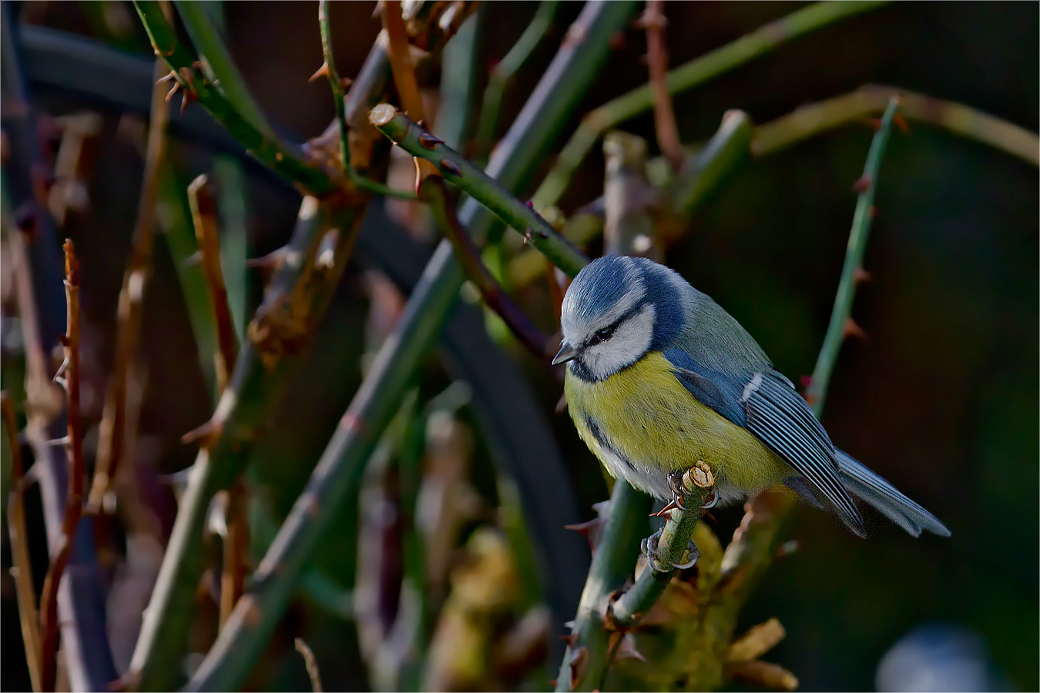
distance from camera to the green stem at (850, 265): 347 millimeters
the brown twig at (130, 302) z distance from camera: 376 millimeters
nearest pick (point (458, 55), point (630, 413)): Point (630, 413)
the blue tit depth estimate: 343 millimeters
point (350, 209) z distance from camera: 348 millimeters
